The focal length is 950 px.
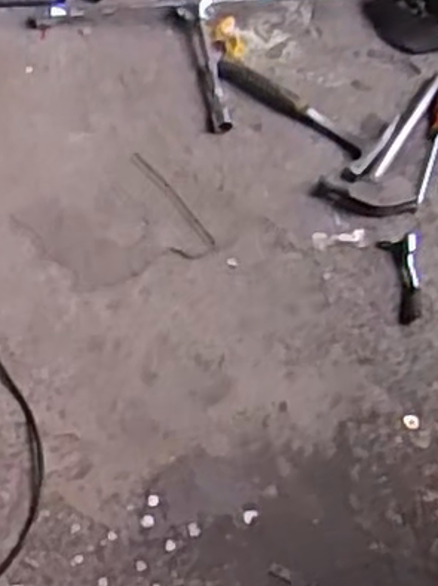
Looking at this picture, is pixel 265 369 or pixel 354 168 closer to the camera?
pixel 265 369

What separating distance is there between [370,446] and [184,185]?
17.57 inches

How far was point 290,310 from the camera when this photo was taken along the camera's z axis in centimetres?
122.6

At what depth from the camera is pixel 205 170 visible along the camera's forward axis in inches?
52.91

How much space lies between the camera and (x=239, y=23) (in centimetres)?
150.4

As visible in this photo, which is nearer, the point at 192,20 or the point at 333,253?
the point at 333,253

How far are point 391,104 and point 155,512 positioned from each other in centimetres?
73.6

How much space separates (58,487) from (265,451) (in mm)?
241

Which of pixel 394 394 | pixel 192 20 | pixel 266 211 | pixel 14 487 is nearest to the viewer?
pixel 14 487

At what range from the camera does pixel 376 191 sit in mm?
1328

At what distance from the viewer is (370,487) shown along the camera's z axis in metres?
1.092

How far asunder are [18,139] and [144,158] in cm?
18.7

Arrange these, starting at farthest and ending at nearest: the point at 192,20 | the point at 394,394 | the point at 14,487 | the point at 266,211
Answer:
the point at 192,20
the point at 266,211
the point at 394,394
the point at 14,487

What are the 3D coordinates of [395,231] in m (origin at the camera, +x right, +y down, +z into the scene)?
(0.233, -0.082, 1.301)

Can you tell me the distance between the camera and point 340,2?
1.541m

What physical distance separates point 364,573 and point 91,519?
0.980ft

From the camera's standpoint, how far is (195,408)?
3.716 ft

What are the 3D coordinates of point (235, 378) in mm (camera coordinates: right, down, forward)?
(19, 104, 1161)

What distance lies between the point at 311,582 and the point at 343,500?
0.106 m

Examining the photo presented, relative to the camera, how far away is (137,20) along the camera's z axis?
1.509 m

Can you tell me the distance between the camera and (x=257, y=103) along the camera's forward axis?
4.649 feet

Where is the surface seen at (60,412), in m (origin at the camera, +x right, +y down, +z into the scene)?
(-0.187, 0.141, 1.097)

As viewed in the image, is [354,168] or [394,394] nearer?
[394,394]
